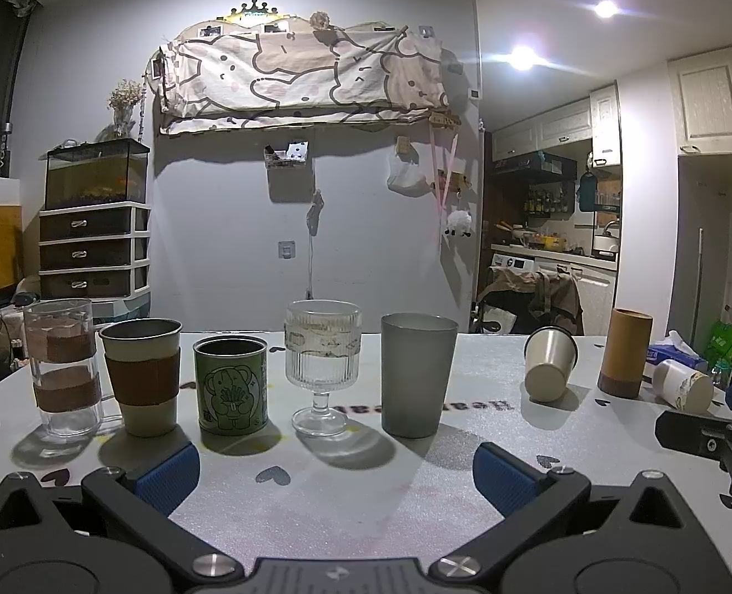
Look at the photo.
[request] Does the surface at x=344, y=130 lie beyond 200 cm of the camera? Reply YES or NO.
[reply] NO
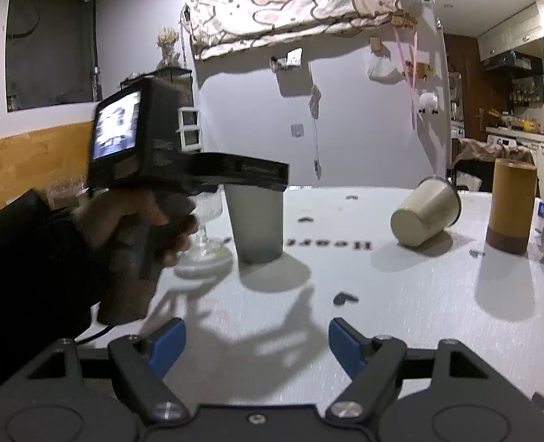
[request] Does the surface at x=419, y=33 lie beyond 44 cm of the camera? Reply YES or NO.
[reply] YES
